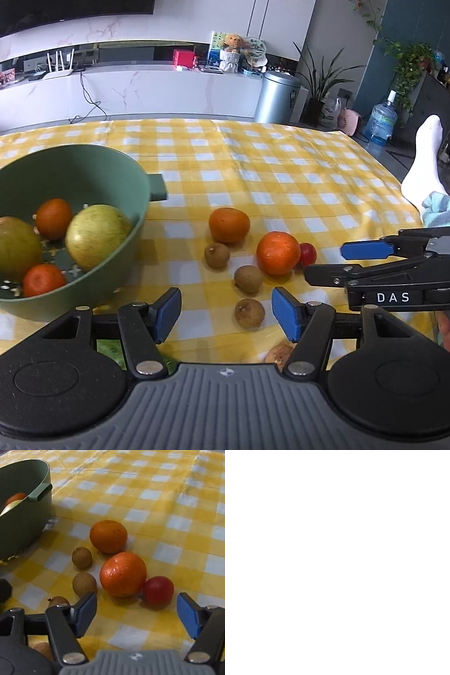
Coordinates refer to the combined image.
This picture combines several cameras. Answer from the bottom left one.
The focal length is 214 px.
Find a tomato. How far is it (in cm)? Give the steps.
Pixel: (158, 591)
Opposite edges: (141, 588), (172, 596)
Span in pixels = √((172 - 141)² + (596 - 588)²) = 32 px
Real span ≈ 3.0 cm
Depth = focal length × real span / span in pixels = 214 × 3.0 / 32 = 20.1 cm
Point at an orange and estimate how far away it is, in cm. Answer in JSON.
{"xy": [123, 574], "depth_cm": 19.2}
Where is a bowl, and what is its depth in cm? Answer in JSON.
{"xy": [7, 536], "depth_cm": 22.3}
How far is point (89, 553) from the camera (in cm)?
24.2
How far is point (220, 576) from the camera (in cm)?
22.1
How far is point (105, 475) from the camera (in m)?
0.40
